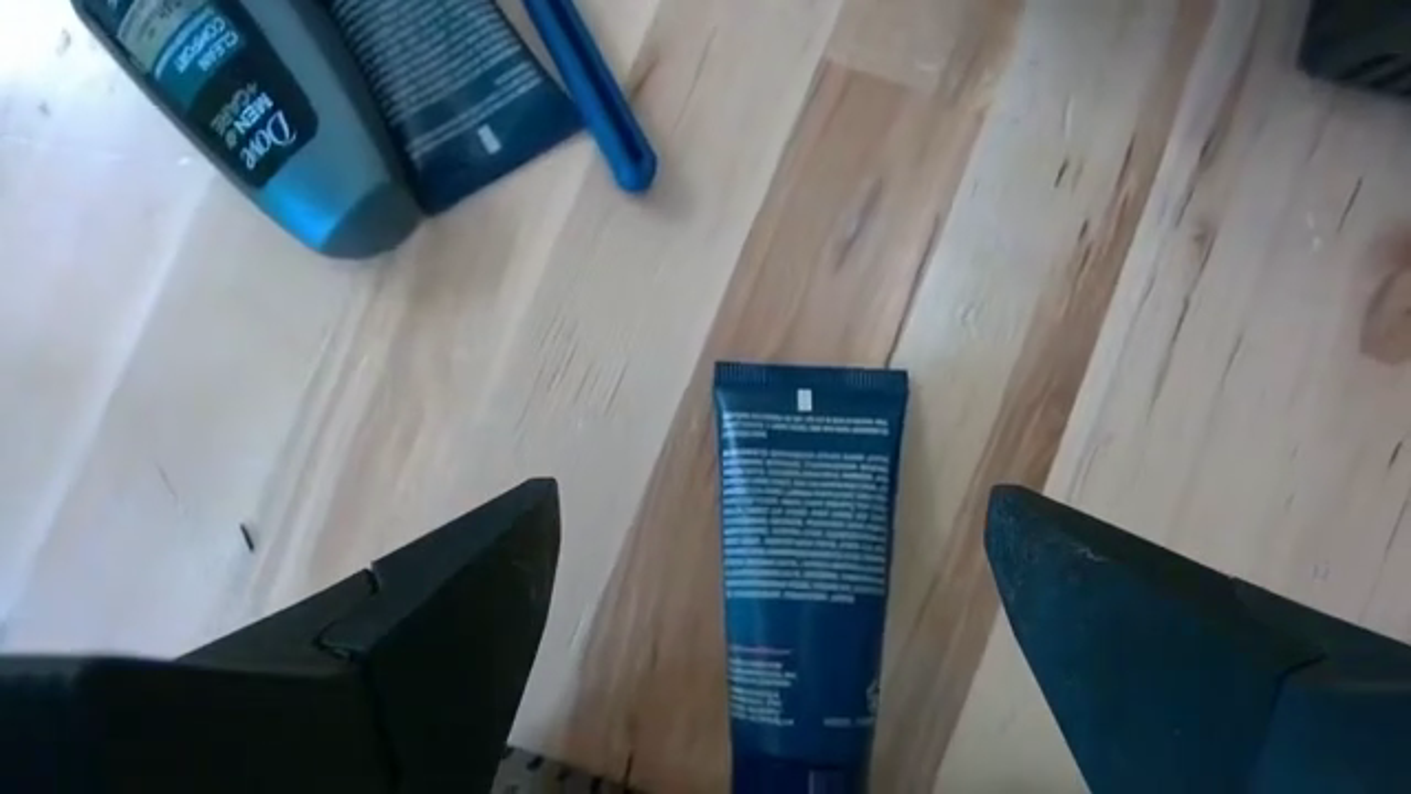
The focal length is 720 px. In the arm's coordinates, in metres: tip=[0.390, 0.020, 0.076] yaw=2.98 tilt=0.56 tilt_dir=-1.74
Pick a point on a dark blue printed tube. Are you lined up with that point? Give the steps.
Dark blue printed tube: at (805, 417)
Going straight down, the gripper lands at: (756, 536)
Gap right in the image ≈ 0.012 m
Gap up in the image ≈ 0.027 m
Image right, in the arm's axes = (cos(yaw), sin(yaw)) = (cos(2.98), sin(2.98)) = (-0.987, 0.161)
Image up, in the arm's axes = (-sin(yaw), cos(yaw)) = (-0.161, -0.987)
Move = gap right · image right + gap up · image up = 0.012 · (-0.987, 0.161) + 0.027 · (-0.161, -0.987) = (-0.016, -0.025) m
New position = tip + move = (0.390, 0.020) + (-0.016, -0.025) = (0.374, -0.005) m
Distance to move = √((-0.016)² + (-0.025)²) = 0.030 m
Lined up (within 0.02 m)? 0.030 ≥ 0.02, so no
